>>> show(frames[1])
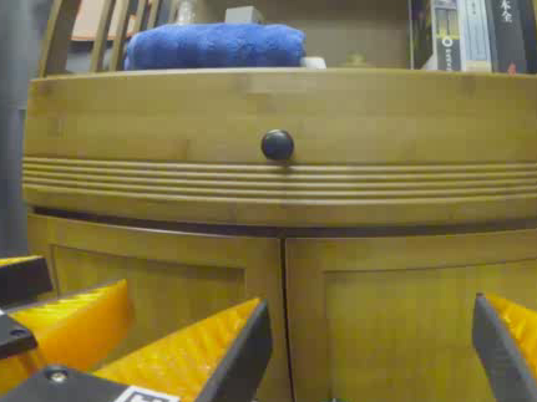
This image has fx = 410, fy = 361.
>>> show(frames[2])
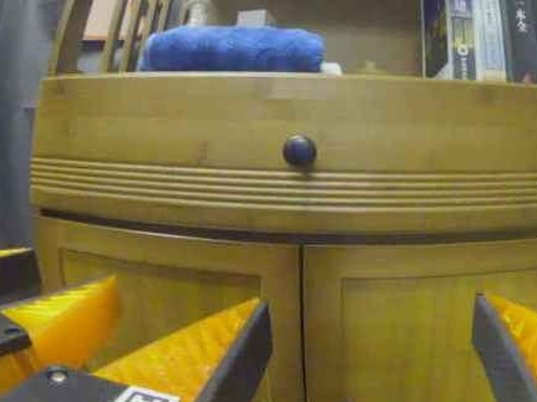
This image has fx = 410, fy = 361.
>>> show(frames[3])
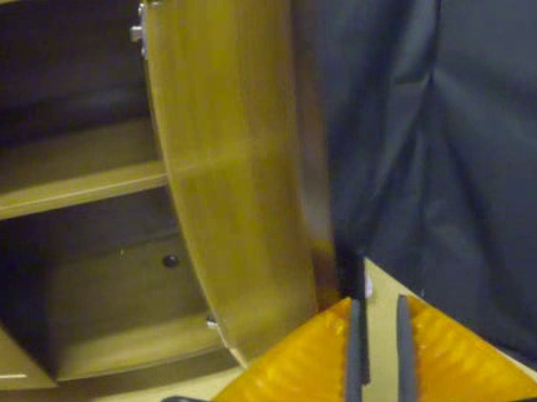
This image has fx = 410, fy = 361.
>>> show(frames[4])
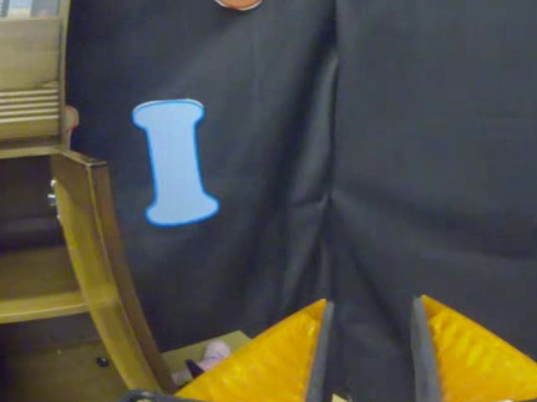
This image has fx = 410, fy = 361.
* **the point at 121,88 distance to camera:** 75 centimetres.
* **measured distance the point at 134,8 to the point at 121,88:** 20 centimetres.
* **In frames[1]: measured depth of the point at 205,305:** 37 centimetres.
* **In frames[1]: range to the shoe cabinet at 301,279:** 35 centimetres.
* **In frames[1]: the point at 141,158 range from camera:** 36 centimetres.
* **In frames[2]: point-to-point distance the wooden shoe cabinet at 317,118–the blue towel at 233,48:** 13 centimetres.
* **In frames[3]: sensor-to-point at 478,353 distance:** 9 centimetres.
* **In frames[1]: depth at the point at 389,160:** 33 centimetres.
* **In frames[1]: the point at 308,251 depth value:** 35 centimetres.
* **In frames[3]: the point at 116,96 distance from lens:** 66 centimetres.
